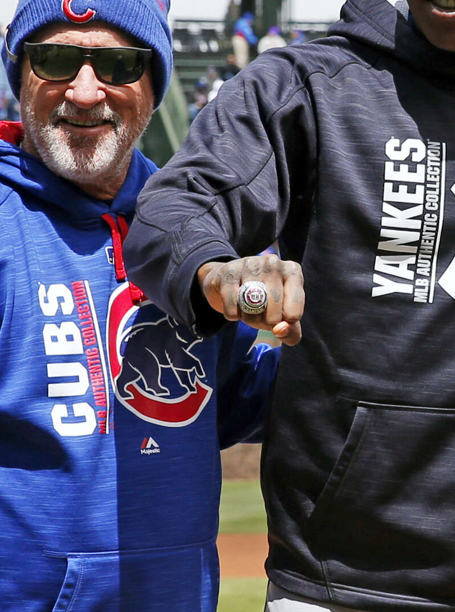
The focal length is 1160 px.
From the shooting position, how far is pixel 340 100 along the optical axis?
5.45ft

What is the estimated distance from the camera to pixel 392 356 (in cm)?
161

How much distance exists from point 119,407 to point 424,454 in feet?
1.50

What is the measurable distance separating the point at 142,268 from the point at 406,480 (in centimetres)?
50

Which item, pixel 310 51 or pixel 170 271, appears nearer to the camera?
pixel 170 271

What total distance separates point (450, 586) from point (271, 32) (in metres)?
17.9

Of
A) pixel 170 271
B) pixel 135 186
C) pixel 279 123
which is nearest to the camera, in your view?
pixel 170 271

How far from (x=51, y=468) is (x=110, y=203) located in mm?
462

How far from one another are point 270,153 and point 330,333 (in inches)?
10.7

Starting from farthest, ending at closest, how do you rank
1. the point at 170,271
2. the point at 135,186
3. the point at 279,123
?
1. the point at 135,186
2. the point at 279,123
3. the point at 170,271

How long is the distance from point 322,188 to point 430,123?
0.64 feet

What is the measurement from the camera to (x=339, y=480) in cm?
163

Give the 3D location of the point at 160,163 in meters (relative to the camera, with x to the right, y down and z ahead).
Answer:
(-0.65, -1.40, 11.35)

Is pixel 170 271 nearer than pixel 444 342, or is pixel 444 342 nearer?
pixel 170 271

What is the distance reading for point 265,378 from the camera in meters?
2.01

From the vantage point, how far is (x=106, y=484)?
1715mm

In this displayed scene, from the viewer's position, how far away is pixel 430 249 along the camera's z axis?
5.36ft

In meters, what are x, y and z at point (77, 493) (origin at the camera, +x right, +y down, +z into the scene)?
(-0.22, 0.27, 1.69)

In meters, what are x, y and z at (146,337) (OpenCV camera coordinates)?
(-0.13, 0.05, 1.79)

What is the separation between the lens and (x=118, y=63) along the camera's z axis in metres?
1.86

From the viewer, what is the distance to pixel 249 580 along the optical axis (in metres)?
4.86

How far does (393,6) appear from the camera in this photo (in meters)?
1.76
